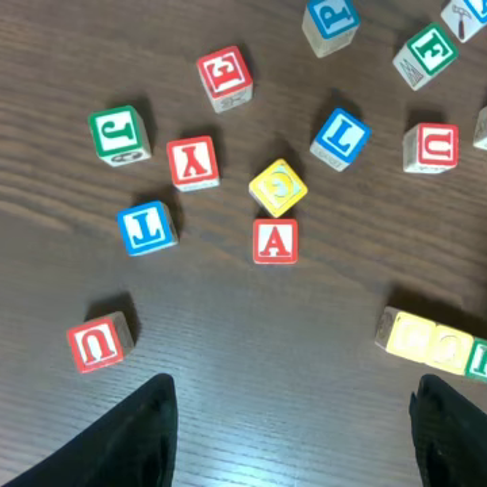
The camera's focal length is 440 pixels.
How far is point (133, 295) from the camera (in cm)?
32.1
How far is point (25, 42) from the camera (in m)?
0.316
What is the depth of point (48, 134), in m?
0.316
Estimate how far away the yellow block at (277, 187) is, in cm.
30.6
